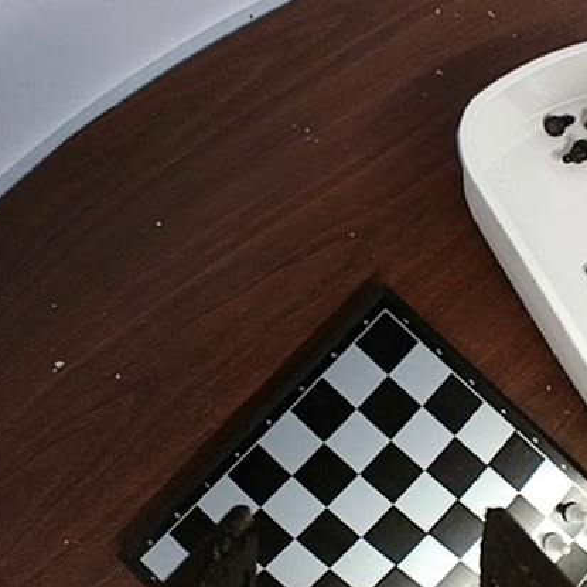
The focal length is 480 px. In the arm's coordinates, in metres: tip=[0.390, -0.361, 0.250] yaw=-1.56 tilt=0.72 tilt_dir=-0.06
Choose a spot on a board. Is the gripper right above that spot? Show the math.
Board: pixel (388, 464)
Where the gripper would land: (348, 461)
Error right in the picture: about 0.027 m
Error up in the picture: about -0.002 m
Picture right, in the arm's axes = (cos(yaw), sin(yaw)) = (cos(-1.56), sin(-1.56)) = (0.011, -1.000)
Picture up, in the arm's axes = (-sin(yaw), cos(yaw)) = (1.000, 0.011)
Move = error right * picture right + error up * picture up = 0.027 * (0.011, -1.000) + (-0.002) * (1.000, 0.011) = (-0.002, -0.027) m
New position = tip + move = (0.390, -0.361) + (-0.002, -0.027) = (0.388, -0.388) m
Distance to move = sqrt((-0.002)^2 + (-0.027)^2) = 0.027 m
Lined up (within 0.02 m)? 0.027 >= 0.02, so no
